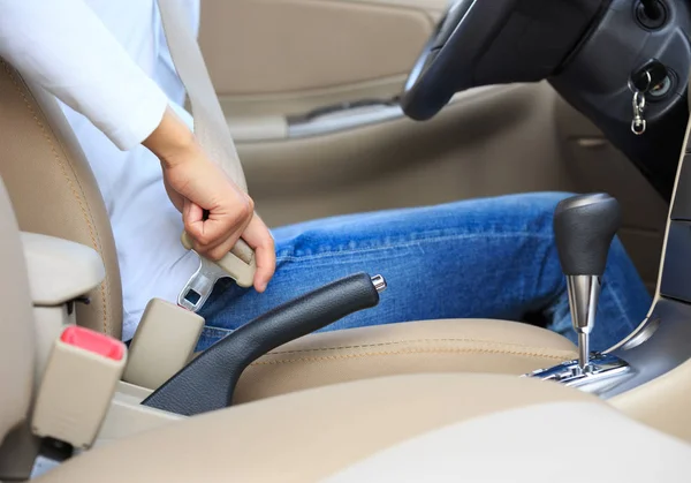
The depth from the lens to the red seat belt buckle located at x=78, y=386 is 107.0 centimetres.
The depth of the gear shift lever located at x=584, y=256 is 130.6 centimetres.
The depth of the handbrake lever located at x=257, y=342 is 130.6 centimetres.
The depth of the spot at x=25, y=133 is 129.3 centimetres.
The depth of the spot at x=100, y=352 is 105.9 centimetres.
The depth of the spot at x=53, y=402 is 108.2 centimetres.
